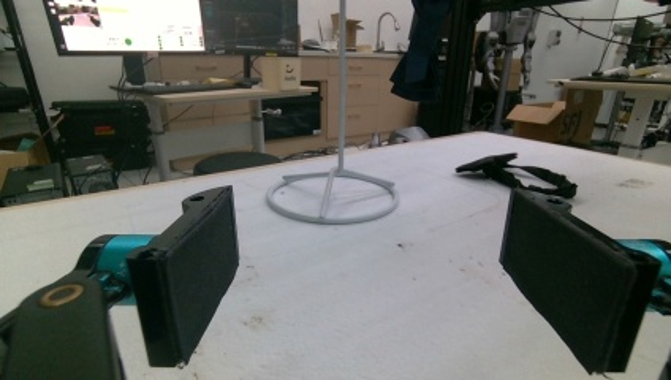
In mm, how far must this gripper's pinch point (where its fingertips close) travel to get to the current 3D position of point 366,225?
190

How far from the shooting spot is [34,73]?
7.564ft

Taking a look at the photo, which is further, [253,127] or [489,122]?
[489,122]

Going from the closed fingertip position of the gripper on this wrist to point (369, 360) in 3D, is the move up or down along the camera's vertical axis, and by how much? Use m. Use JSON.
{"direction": "down", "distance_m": 0.075}

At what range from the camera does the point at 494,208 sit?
339 mm

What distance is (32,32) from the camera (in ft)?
7.443

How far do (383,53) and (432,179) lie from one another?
298.4 centimetres

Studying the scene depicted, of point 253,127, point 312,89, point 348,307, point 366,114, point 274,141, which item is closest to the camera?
point 348,307

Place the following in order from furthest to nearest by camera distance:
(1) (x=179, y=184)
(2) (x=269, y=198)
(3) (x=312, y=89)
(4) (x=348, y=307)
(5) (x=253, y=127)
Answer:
(5) (x=253, y=127) → (3) (x=312, y=89) → (1) (x=179, y=184) → (2) (x=269, y=198) → (4) (x=348, y=307)

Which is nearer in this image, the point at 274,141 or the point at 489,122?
the point at 274,141

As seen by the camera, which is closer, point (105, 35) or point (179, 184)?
point (179, 184)

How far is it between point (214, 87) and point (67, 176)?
2.317 ft

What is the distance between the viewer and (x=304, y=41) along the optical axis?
286.8cm

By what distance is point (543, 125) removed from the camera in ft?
6.677

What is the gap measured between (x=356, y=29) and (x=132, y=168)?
2.225 m

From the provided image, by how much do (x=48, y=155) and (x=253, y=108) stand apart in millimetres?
1389

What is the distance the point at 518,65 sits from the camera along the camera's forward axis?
3.494 metres

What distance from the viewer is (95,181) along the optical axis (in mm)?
1410

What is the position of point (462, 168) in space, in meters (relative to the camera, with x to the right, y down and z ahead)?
(0.157, -0.026, 0.426)

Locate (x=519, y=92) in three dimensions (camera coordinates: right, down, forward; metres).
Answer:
(1.897, -1.003, 3.522)

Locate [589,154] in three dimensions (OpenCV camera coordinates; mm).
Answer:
(409, -57, 550)

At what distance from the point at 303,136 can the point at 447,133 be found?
1616mm

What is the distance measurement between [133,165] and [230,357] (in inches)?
106.91

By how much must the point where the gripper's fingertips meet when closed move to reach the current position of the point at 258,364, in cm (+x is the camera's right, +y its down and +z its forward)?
(-4.6, 7.5, 4.8)

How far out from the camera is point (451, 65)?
1.467m

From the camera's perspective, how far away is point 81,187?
54.73 inches

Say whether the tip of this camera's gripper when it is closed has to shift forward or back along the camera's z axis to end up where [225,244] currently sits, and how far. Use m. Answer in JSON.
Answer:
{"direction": "back", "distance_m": 0.026}
